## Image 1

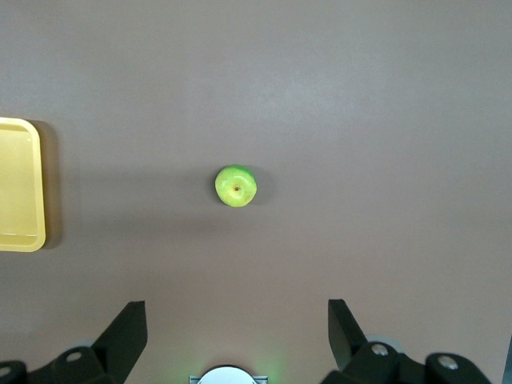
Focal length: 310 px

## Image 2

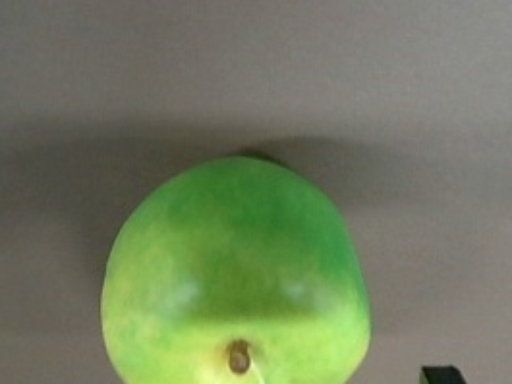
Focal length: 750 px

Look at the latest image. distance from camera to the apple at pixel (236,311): 0.204 metres
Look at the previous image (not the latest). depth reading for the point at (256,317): 0.703 metres
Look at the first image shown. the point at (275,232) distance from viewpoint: 0.663 metres
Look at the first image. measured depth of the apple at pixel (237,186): 0.579 metres
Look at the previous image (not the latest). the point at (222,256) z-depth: 0.670 metres
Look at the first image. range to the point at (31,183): 0.620 metres
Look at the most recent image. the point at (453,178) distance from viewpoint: 0.256 metres
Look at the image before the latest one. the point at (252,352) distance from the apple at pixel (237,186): 0.412 metres
